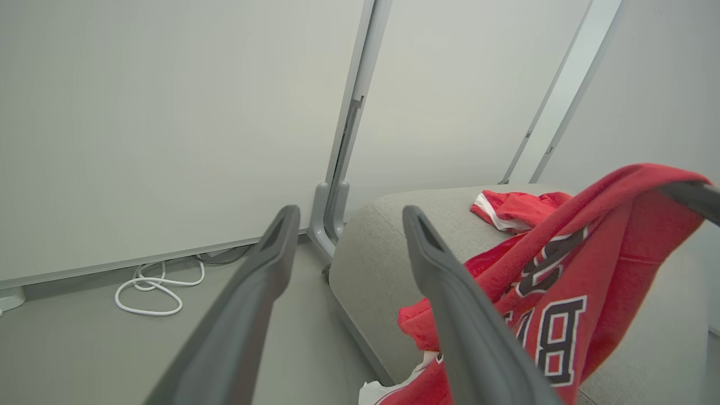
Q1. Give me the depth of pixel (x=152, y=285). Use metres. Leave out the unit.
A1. 0.640

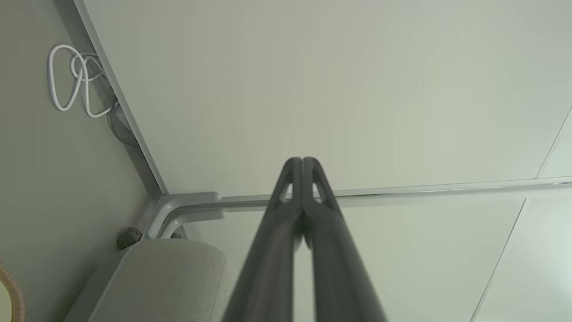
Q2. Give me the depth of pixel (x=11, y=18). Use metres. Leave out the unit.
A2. 0.530

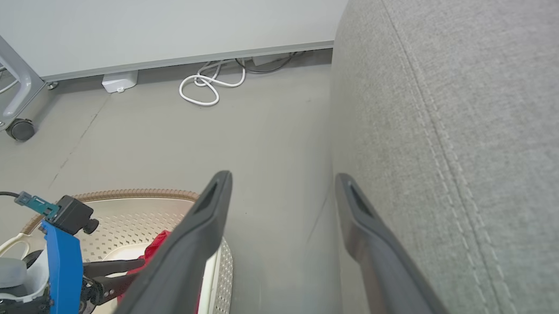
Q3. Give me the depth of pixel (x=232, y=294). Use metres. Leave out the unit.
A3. 0.412

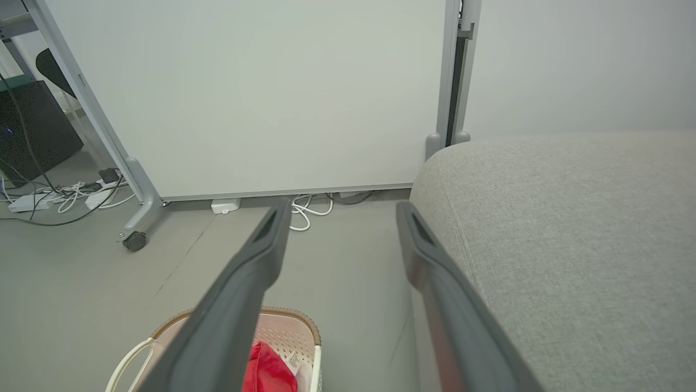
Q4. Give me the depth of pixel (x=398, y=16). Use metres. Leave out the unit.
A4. 0.581

